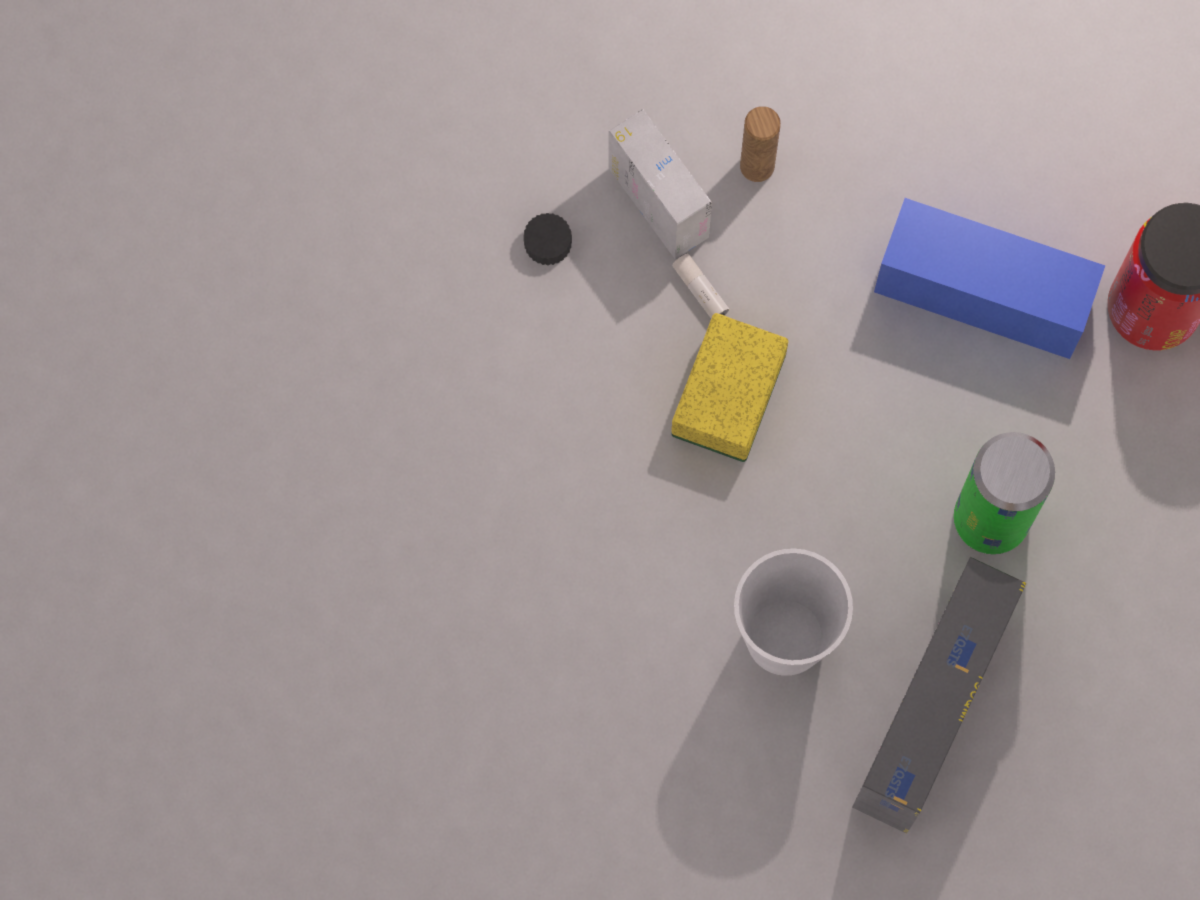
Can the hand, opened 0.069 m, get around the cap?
Yes.
